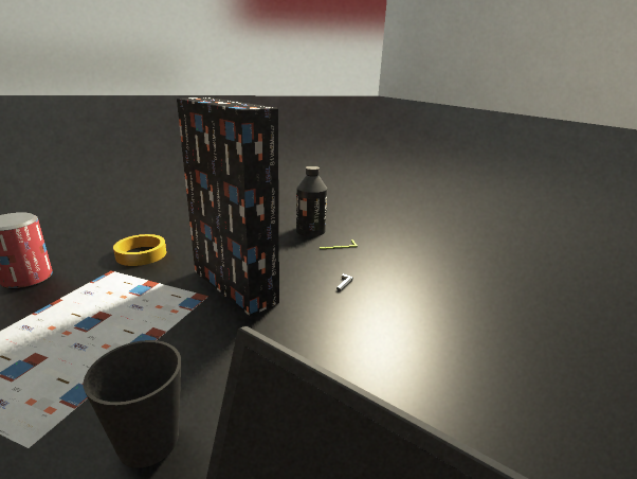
**The cup located at <147, 417> is less than 200 millimetres from camera, true? (Y/N)**
N

**distance camera the point at <286, 185>
Answer in millimeters. Roughly is fine.**
1226

**Looking at this photo, what's the depth of the point at <31, 403> in millimeters? Roughly is fine.**
421

**does the point at <19, 391> sit closer to the lens than the point at <571, 138> does
(Y/N)**
Y

